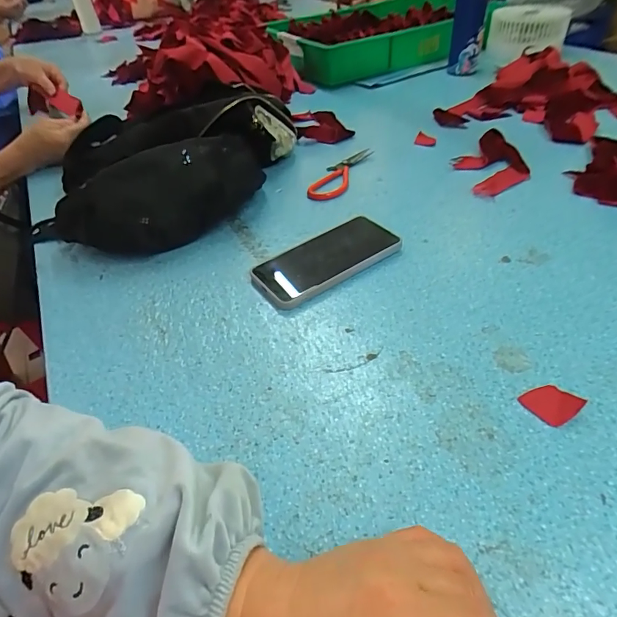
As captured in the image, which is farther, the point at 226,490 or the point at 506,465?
the point at 506,465

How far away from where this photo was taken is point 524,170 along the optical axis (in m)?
0.591

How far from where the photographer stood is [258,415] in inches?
13.76

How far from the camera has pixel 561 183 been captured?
1.852 ft

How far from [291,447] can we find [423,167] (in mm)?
466

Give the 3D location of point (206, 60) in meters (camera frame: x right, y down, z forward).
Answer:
(-0.180, -0.439, 0.765)

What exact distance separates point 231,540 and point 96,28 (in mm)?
1836

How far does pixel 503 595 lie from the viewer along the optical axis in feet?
0.816

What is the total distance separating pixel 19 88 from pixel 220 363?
3.014 feet

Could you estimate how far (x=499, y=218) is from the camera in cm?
52.7

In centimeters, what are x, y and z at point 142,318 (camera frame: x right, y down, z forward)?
(-17.2, 1.0, 44.6)

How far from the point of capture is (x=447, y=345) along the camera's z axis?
1.269 ft

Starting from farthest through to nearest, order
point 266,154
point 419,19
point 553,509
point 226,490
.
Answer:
point 419,19 > point 266,154 > point 553,509 > point 226,490

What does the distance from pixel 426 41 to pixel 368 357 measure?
2.710ft

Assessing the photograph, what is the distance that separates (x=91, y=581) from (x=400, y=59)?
1.019m

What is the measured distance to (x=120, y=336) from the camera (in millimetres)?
430

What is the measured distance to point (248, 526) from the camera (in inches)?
9.74

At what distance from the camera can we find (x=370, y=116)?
2.563ft

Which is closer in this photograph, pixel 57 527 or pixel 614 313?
pixel 57 527

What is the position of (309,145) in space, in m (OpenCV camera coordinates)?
(0.002, -0.275, 0.727)

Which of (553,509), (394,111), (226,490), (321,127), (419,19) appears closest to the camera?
(226,490)

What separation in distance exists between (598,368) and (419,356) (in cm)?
14.3

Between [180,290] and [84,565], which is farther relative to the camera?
[180,290]
